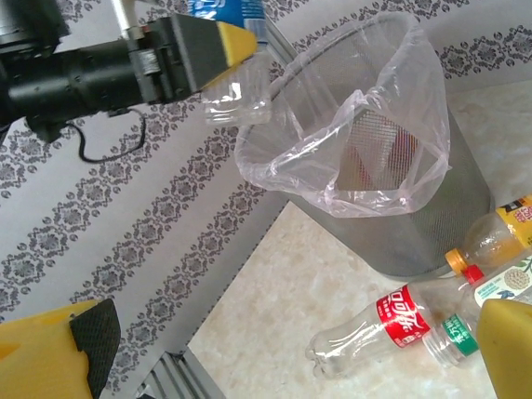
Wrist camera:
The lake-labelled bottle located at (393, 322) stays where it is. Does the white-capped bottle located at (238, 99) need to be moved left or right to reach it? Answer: right
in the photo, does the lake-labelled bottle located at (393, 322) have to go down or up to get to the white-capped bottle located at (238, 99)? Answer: up
